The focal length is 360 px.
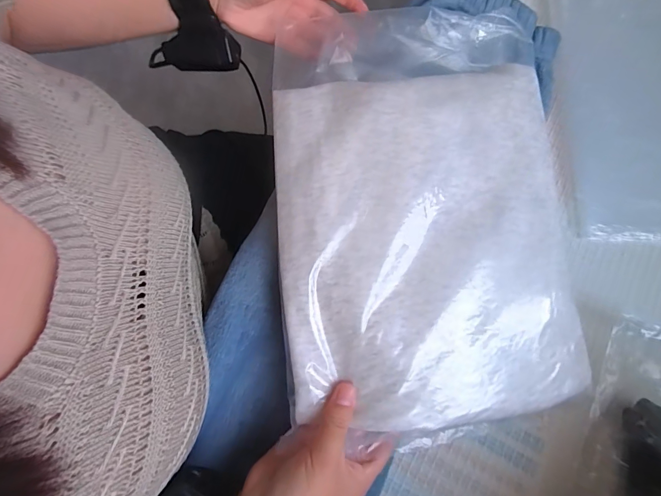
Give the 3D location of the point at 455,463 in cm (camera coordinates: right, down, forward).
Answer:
(10.7, 18.3, 32.1)

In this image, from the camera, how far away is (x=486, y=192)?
303 millimetres

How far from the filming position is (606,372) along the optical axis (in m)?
0.31

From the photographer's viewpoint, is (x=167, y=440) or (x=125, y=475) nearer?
(x=125, y=475)

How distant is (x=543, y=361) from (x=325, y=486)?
187 millimetres

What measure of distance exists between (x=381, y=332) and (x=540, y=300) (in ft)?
0.44

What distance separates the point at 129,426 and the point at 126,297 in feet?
0.22

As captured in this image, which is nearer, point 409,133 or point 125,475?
point 125,475

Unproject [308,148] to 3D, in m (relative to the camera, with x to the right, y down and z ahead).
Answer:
(-0.018, -0.086, 0.305)

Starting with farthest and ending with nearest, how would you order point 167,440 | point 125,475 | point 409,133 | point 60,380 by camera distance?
point 409,133
point 167,440
point 125,475
point 60,380

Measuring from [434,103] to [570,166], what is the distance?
0.576ft

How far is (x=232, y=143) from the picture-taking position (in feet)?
1.66

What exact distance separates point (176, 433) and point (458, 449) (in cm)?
23.3

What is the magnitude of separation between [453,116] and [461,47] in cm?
7.6

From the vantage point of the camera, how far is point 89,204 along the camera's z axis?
196 millimetres

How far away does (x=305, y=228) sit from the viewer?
0.955ft

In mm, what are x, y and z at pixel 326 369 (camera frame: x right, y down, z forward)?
(-3, 92, 283)

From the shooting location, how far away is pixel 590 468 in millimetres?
304

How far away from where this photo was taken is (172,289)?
9.54 inches

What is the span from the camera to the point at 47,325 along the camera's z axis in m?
0.17

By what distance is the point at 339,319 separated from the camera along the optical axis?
0.28 m

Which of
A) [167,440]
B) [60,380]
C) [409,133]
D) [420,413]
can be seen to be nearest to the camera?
[60,380]

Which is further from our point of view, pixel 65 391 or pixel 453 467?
pixel 453 467
